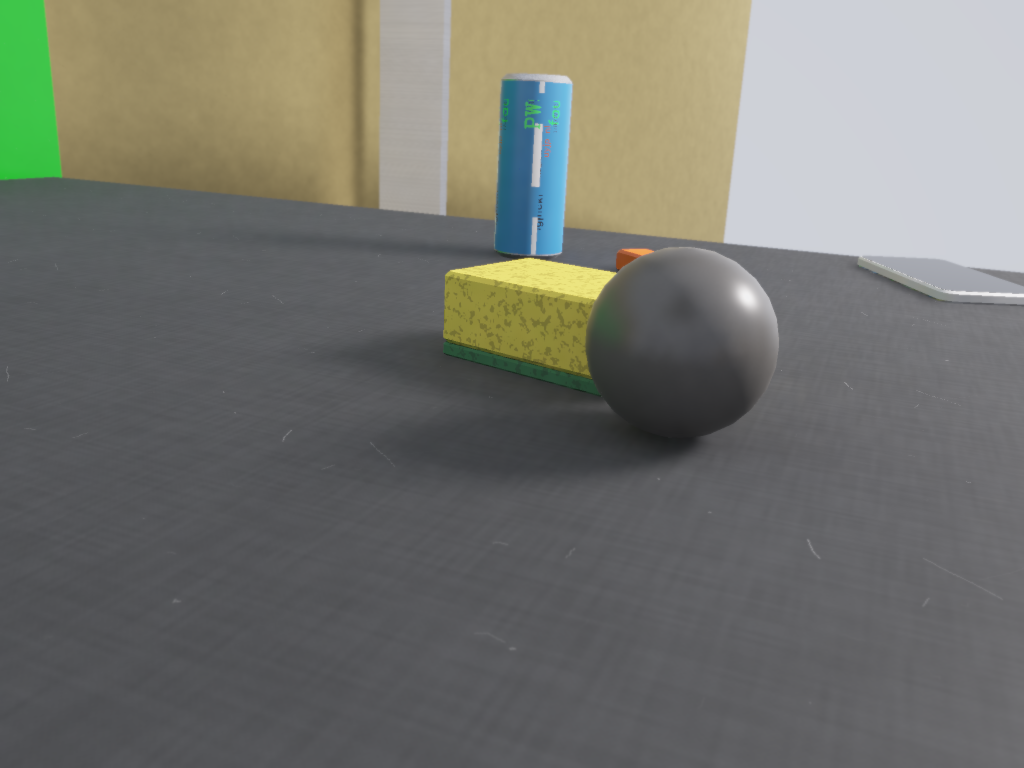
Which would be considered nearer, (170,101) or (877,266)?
(877,266)

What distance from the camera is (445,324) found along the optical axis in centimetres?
40.2

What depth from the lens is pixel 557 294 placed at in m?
0.36

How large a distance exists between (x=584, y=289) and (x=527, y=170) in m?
0.31

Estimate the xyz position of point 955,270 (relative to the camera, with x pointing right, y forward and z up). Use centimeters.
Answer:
(33.6, 67.1, 8.6)

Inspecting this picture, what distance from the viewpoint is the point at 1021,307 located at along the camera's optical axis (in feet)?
1.92

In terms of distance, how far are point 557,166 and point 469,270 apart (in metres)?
0.28

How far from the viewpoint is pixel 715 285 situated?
28.3cm

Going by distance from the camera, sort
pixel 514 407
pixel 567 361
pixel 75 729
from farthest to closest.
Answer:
pixel 567 361
pixel 514 407
pixel 75 729

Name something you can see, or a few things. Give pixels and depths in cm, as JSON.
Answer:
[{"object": "ball", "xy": [682, 342], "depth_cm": 27.9}]

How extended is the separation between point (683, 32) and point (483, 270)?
15.209 ft

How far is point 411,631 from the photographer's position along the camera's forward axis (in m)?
0.19

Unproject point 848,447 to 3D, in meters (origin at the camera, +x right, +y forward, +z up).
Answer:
(0.120, 0.315, -0.023)

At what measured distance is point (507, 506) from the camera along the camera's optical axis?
0.836ft

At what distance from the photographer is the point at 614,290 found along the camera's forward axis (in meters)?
0.30

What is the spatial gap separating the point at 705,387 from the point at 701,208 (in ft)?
16.75

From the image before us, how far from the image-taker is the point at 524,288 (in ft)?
1.22

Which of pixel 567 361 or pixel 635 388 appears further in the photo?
pixel 567 361
